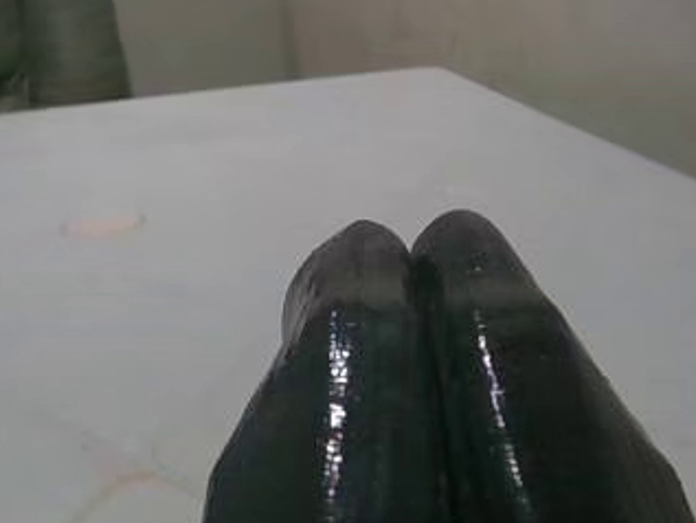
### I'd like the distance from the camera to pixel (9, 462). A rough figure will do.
31 centimeters

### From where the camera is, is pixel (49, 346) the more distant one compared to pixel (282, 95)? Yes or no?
No

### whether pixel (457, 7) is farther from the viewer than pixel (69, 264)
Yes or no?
Yes

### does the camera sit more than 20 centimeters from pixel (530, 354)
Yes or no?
No

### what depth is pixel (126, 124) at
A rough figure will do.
85 centimeters

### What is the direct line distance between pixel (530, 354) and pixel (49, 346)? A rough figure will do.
36 centimeters

